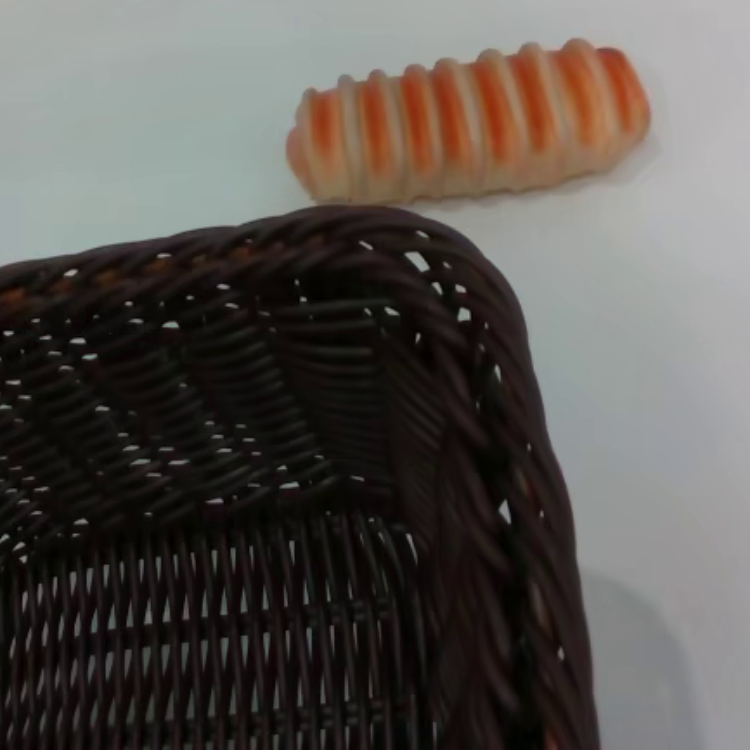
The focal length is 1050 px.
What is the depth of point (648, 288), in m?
0.403
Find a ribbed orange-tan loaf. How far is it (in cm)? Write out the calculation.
Position in the image: (529, 118)
Edge pixels: (287, 156), (644, 97)
Size in pixels = sqrt((644 - 287)**2 + (156 - 97)**2) = 362 px
Actual size ~ 14.3 cm
Distance = focal length * actual size / size in pixels = 1050 * 14.3 / 362 = 41.5 cm
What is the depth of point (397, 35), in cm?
50.9
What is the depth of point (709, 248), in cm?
41.2
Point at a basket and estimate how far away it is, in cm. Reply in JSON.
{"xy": [206, 489], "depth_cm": 35.3}
